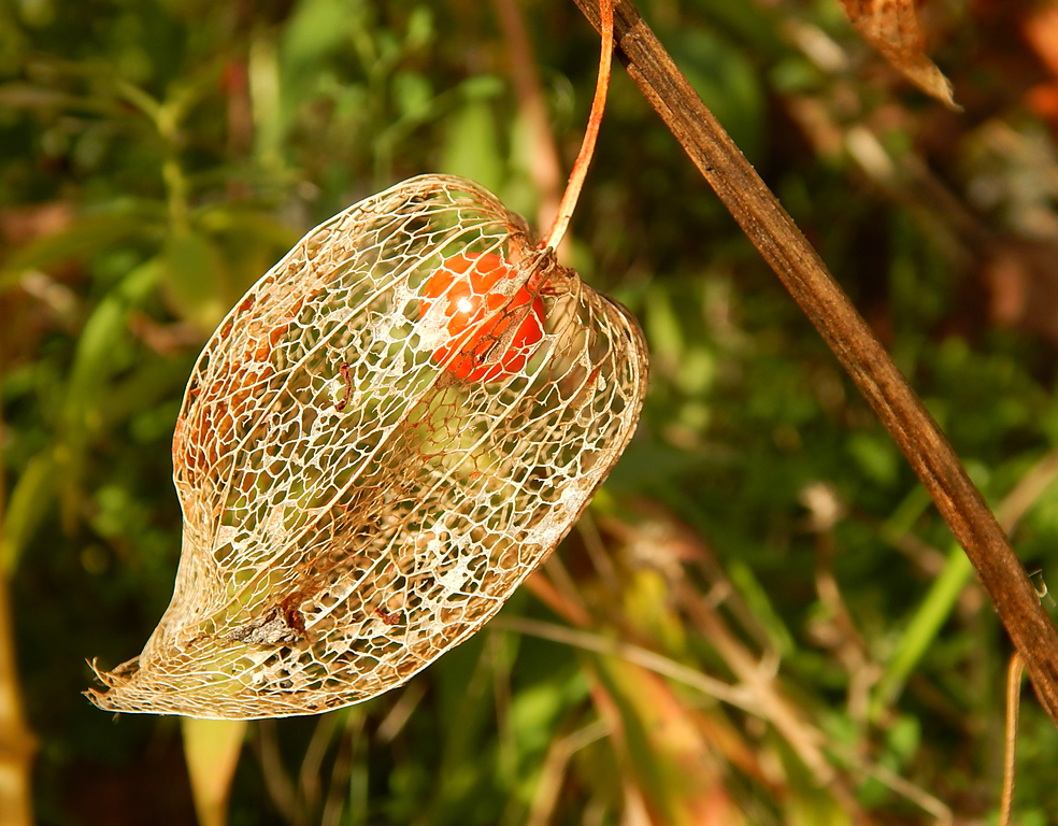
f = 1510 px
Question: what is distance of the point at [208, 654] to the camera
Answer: 13.7 cm.

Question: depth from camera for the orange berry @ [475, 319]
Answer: 13.6 cm.

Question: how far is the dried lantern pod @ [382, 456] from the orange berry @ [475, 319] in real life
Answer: 1.6 cm.

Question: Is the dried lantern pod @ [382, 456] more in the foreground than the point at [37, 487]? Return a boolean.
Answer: True

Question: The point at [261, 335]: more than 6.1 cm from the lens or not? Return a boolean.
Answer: True

